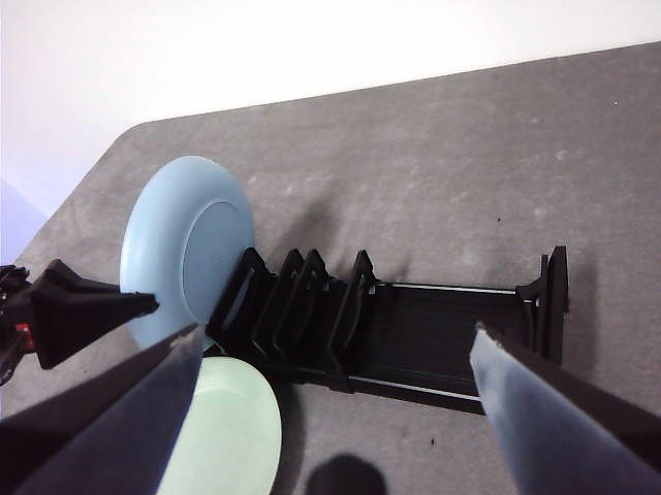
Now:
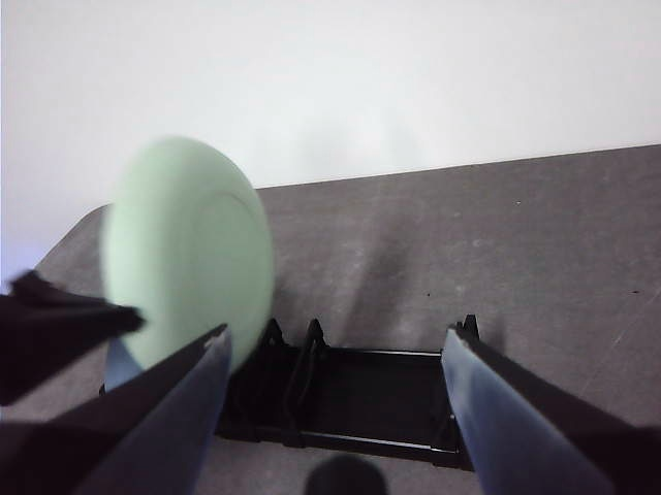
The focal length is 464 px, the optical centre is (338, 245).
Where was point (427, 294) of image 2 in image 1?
[496, 219]
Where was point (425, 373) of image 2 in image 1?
[494, 313]
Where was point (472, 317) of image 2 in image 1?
[562, 248]
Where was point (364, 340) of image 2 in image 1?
[420, 273]
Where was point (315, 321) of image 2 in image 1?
[363, 252]
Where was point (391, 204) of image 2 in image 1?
[452, 111]
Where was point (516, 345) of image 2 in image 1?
[612, 282]
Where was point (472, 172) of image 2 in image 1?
[555, 67]
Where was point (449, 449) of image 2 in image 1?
hidden
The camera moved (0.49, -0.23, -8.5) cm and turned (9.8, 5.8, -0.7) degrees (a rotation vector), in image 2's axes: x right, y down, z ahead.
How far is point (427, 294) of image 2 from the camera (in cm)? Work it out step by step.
Match in image 1: (496, 219)
Lens distortion: small
Corrected for the turn = (496, 219) rotated by (-9.8, -5.8, 0.7) degrees = (446, 300)
Disparity in x = 446 - 427 = 19 px
Pixels from centre = 446 - 338 = 108 px
Depth = (focal length * move right - pixels from centre * move ahead) / disparity = (464 * 0.49 - 108 * (-8.5)) / 19 = (227.36 - (-918)) / 19 = 1145.36 / 19 = 60.3 cm
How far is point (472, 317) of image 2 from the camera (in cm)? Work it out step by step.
Match in image 1: (562, 248)
Lens distortion: small
Corrected for the turn = (562, 248) rotated by (-9.8, -5.8, 0.7) degrees = (509, 329)
Disparity in x = 509 - 472 = 37 px
Pixels from centre = 509 - 338 = 171 px
Depth = (focal length * move right - pixels from centre * move ahead) / disparity = (464 * 0.49 - 171 * (-8.5)) / 37 = (227.36 - (-1453.5)) / 37 = 1680.86 / 37 = 45.4 cm
